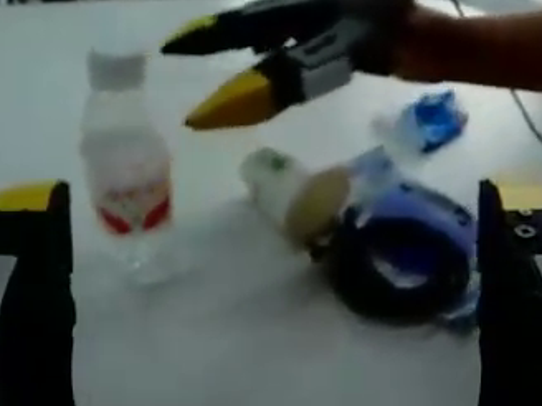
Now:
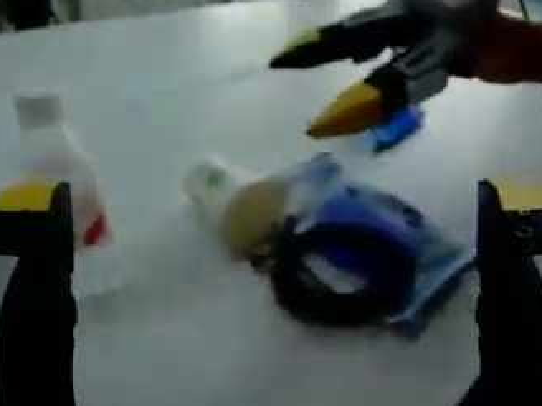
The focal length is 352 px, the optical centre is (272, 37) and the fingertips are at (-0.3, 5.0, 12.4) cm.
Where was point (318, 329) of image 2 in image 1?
[376, 323]
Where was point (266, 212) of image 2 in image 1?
[330, 203]
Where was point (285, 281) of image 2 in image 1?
[344, 274]
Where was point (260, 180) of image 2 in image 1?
[324, 171]
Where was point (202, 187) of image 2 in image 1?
[264, 174]
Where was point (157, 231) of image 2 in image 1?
[216, 218]
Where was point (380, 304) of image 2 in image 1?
[437, 301]
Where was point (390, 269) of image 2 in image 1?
[446, 267]
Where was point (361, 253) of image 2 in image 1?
[418, 249]
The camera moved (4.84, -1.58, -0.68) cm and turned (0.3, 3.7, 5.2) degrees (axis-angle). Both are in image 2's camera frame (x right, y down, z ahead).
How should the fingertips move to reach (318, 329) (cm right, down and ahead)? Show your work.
In image 1: (376, 323)
Lens distortion: too large to triangulate
Estimated depth ~ 19.1 cm
Right of the camera ~ 3.4 cm
Down from the camera ~ 21.6 cm
From the fingertips = (right, down, depth) - fingertips = (3.4, 21.6, 19.1) - (-0.3, 5.0, 12.4) = (3.7, 16.6, 6.7) cm
Is that point where the fingertips would close? no
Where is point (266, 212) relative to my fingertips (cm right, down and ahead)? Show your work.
In image 1: (330, 203)
Lens distortion: too large to triangulate
Estimated depth ~ 27.6 cm
Right of the camera ~ -0.5 cm
Down from the camera ~ 15.1 cm
From the fingertips = (right, down, depth) - fingertips = (-0.5, 15.1, 27.6) - (-0.3, 5.0, 12.4) = (-0.2, 10.1, 15.2) cm
Is that point where the fingertips would close? no
